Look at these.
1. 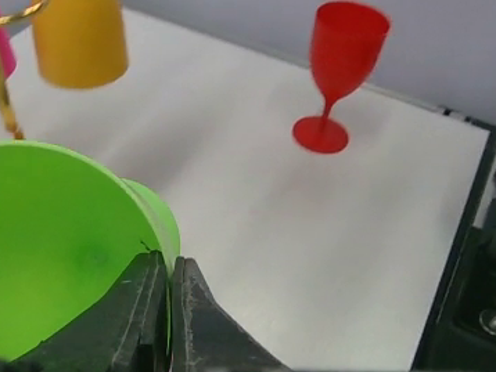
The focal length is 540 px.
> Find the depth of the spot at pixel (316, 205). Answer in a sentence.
From where the picture was taken, the spot at pixel (316, 205) is about 64.5 cm away.
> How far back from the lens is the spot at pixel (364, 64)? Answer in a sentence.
The distance between the lens and the spot at pixel (364, 64) is 62.6 cm.
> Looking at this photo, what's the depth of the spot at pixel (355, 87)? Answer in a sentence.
In this image, the depth of the spot at pixel (355, 87) is roughly 66.0 cm.
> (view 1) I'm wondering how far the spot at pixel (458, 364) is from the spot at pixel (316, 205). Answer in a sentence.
The estimated distance from the spot at pixel (458, 364) to the spot at pixel (316, 205) is 22.3 cm.
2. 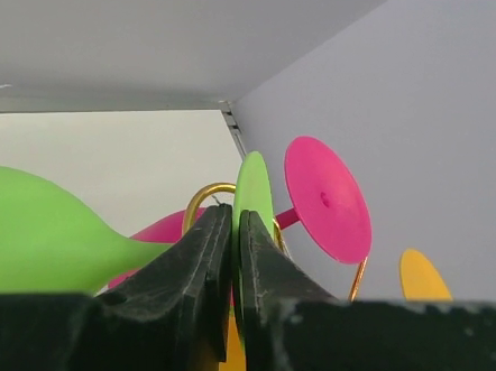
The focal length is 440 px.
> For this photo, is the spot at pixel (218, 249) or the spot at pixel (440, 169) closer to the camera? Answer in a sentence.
Between the spot at pixel (440, 169) and the spot at pixel (218, 249), the nearer to the camera turns out to be the spot at pixel (218, 249).
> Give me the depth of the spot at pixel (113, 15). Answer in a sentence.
The distance between the lens and the spot at pixel (113, 15) is 45.8 cm.
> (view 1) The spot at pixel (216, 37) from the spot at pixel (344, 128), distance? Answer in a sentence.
The direct distance between the spot at pixel (216, 37) and the spot at pixel (344, 128) works out to 27.9 cm.
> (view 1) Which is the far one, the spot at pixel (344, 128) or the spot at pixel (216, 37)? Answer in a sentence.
For the spot at pixel (344, 128) versus the spot at pixel (216, 37), the deeper object is the spot at pixel (216, 37).
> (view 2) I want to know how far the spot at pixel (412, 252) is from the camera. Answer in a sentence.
By my estimate, the spot at pixel (412, 252) is 29.6 cm from the camera.
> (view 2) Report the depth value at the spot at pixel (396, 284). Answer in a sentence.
The estimated depth of the spot at pixel (396, 284) from the camera is 75.0 cm.
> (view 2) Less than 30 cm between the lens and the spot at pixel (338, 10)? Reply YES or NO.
NO
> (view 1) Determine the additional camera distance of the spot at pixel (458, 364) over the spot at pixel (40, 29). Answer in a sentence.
With the spot at pixel (40, 29) set to zero depth, the spot at pixel (458, 364) sits at 8.2 cm.
